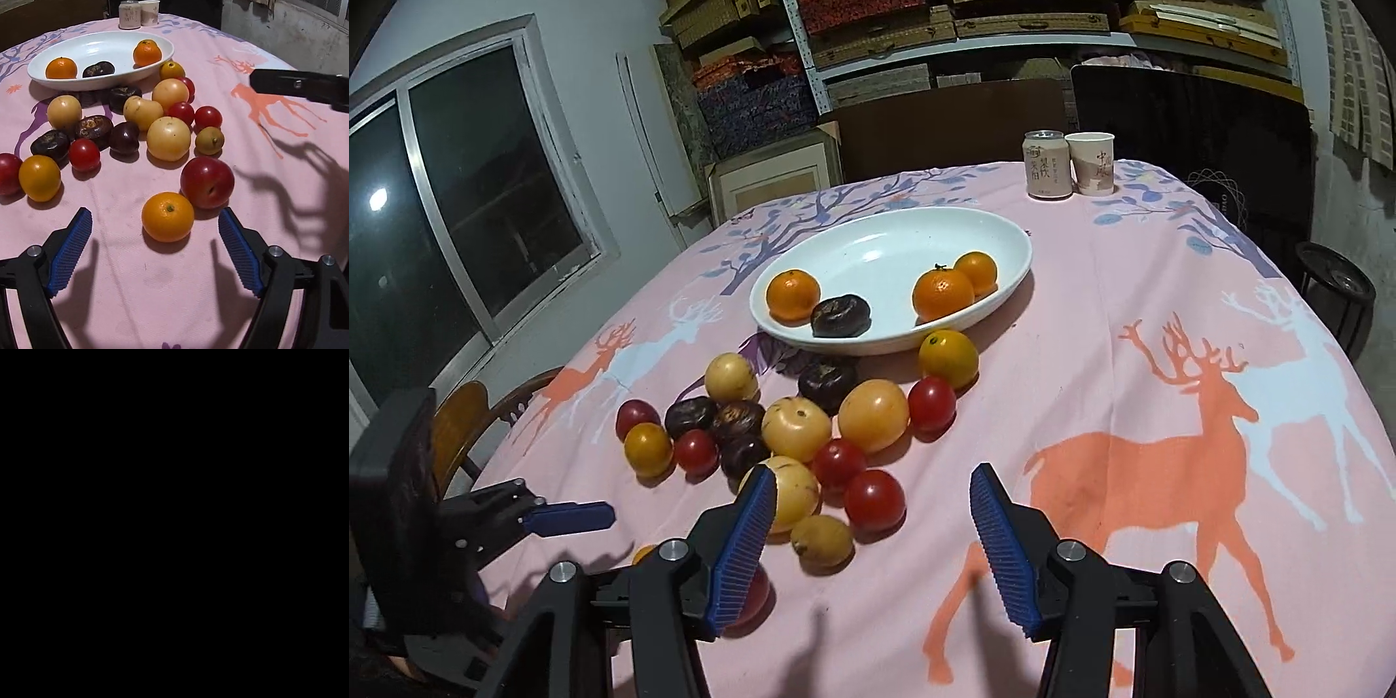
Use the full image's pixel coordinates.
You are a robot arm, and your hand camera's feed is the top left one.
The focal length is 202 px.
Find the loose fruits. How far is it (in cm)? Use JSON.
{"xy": [168, 139], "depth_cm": 17.0}
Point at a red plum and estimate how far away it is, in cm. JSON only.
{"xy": [207, 181], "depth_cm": 13.6}
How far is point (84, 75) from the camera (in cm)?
25.2
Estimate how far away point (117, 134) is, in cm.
18.1
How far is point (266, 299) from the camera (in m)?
0.05
